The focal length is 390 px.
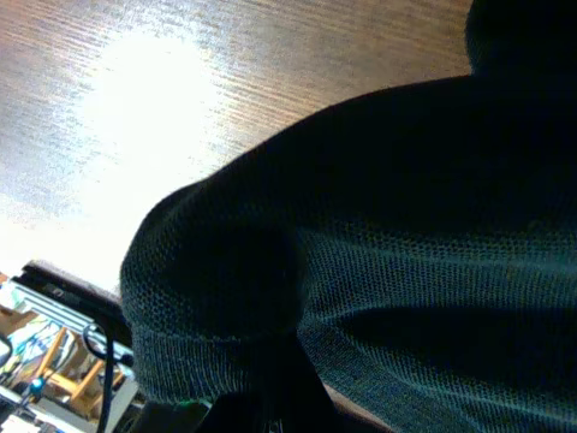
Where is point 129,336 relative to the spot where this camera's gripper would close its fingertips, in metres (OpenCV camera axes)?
(-0.133, 0.069, 0.235)

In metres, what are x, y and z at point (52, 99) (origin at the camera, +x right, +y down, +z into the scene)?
(-0.115, -0.057, 0.185)

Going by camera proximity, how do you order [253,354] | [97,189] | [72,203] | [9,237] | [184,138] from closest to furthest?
[253,354] → [184,138] → [97,189] → [72,203] → [9,237]

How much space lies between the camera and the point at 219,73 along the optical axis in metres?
0.140

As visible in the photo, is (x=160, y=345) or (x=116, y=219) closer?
(x=160, y=345)

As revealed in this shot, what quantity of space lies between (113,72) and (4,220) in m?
0.236

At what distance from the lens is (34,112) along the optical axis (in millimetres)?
198

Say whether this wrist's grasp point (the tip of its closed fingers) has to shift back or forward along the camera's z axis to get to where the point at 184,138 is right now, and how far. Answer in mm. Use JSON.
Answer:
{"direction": "forward", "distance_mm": 74}

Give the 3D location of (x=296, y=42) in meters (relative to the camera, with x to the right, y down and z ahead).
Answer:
(0.002, -0.054, 0.122)

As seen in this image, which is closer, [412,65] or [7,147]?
[412,65]

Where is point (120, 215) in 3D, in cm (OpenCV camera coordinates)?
(-10.3, 0.0, 23.5)

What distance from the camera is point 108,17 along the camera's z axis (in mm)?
141

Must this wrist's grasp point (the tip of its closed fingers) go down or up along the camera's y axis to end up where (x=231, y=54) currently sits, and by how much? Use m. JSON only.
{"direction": "up", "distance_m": 0.089}

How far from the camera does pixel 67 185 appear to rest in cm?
23.5

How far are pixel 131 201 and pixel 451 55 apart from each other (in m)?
0.179

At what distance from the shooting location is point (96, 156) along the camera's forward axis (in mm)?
204

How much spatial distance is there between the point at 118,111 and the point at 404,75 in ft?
0.410

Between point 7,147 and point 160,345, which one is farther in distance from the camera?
point 7,147

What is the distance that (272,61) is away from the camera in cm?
12.9

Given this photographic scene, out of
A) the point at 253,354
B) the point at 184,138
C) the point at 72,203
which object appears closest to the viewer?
the point at 253,354

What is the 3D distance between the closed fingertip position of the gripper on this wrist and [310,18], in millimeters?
95

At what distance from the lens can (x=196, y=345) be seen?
0.076 meters

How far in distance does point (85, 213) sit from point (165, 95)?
13.4 centimetres

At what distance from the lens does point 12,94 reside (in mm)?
195

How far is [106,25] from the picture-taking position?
144mm

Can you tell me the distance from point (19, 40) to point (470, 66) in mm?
182

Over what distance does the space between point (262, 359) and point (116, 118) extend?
5.70 inches
